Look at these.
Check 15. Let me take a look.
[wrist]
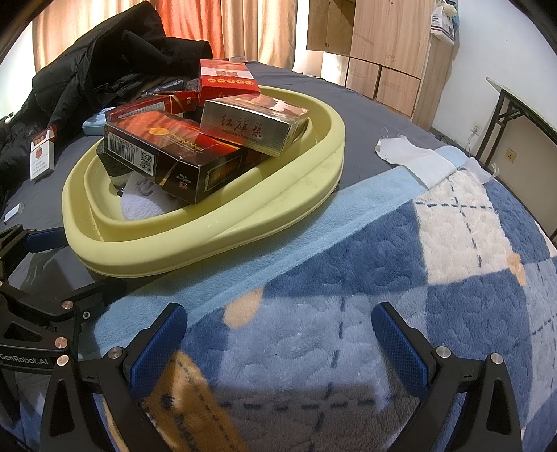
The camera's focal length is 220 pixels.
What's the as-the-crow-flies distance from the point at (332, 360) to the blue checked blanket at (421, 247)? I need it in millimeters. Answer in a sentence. My estimate is 106 millimetres.
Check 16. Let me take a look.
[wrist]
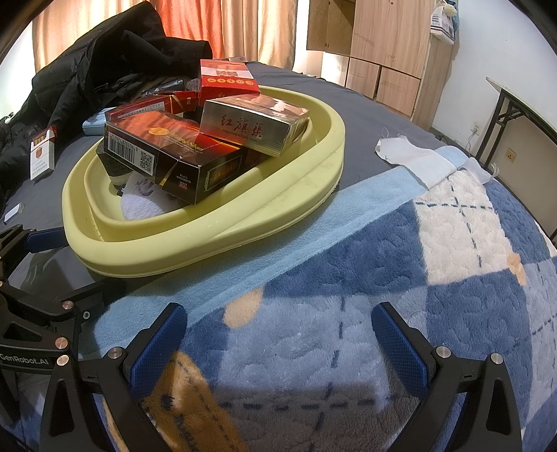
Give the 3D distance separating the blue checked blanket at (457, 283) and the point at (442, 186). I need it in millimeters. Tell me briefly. About 107 millimetres apart.
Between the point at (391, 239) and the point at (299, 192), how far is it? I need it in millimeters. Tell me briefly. approx 76 millimetres
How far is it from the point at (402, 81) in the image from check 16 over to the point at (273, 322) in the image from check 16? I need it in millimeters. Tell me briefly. Roughly 1822 millimetres.
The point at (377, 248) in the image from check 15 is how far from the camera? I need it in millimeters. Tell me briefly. About 146 millimetres.
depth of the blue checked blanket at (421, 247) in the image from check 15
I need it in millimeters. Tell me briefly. 146 millimetres or so.
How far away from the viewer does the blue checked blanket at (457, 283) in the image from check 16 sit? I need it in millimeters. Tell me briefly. 125 millimetres or so.
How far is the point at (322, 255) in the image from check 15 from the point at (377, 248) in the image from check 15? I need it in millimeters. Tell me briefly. 40 millimetres
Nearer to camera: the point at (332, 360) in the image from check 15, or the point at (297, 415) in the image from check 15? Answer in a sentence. The point at (297, 415) in the image from check 15 is nearer the lens.
